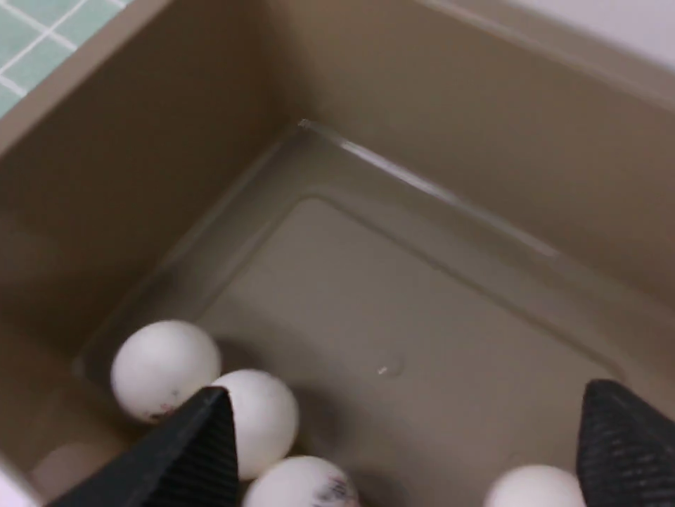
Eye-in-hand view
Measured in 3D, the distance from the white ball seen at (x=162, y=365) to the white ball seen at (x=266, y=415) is 4 cm.
